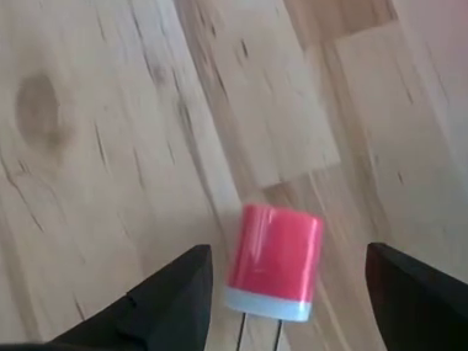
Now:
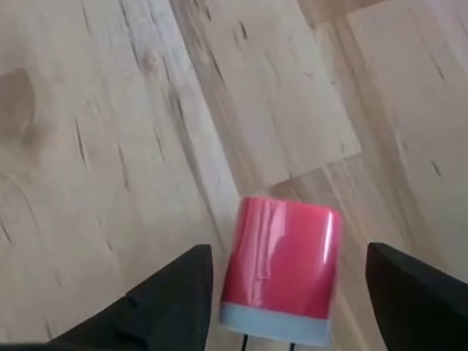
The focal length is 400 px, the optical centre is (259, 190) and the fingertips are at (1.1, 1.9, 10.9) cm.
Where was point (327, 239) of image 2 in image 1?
[312, 240]
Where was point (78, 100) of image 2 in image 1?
[96, 105]
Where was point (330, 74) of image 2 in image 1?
[317, 92]
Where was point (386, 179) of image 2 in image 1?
[359, 186]
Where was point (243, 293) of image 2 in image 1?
[243, 282]
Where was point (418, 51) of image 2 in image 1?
[392, 76]
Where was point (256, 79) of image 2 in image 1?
[255, 94]
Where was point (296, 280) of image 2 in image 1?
[286, 272]
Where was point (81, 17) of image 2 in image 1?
[97, 27]
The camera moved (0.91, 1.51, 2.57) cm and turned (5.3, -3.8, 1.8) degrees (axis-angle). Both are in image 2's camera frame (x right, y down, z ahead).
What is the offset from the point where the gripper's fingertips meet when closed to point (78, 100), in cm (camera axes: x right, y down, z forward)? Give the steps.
Same point in image 1: (96, 105)
Lens distortion: small
With the camera's turn undone = (96, 105) rotated by (-5.3, 3.8, -1.8) degrees = (126, 149)
Disparity in y = 149 − 100 = 49 px
Pixels from centre = 149 − 190 = -41 px
Depth = (focal length × move down − pixels from centre × move ahead) ÷ disparity = (400 × 1.51 − (-41) × 2.57) ÷ 49 = (604 − (-105.37)) ÷ 49 = 709.37 ÷ 49 = 14.5 cm
Right of the camera = (x − centre x) × depth ÷ focal length = (78 − 259) × 14.5 ÷ 400 = -6.6 cm
Down from the camera = (y − centre y) × depth ÷ focal length = (100 − 190) × 14.5 ÷ 400 = -3.3 cm
Offset = (right, down, depth) − fingertips = (-6.6, -3.3, 14.5) − (1.1, 1.9, 10.9) = (-7.7, -5.2, 3.6) cm
Between the fingers? no
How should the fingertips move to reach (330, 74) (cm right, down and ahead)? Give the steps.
Same point in image 1: (317, 92)
Lens distortion: small
With the camera's turn undone = (317, 92) rotated by (-5.3, 3.8, -1.8) degrees = (341, 127)
Disparity in y = 127 − 74 = 53 px
Pixels from centre = 127 − 190 = -63 px
Depth = (focal length × move down − pixels from centre × move ahead) ÷ disparity = (400 × 1.51 − (-63) × 2.57) ÷ 53 = (604 − (-161.91)) ÷ 53 = 765.91 ÷ 53 = 14.5 cm
Right of the camera = (x − centre x) × depth ÷ focal length = (330 − 259) × 14.5 ÷ 400 = 2.6 cm
Down from the camera = (y − centre y) × depth ÷ focal length = (74 − 190) × 14.5 ÷ 400 = -4.2 cm
Offset = (right, down, depth) − fingertips = (2.6, -4.2, 14.5) − (1.1, 1.9, 10.9) = (1.5, -6.1, 3.6) cm
Between the fingers? no
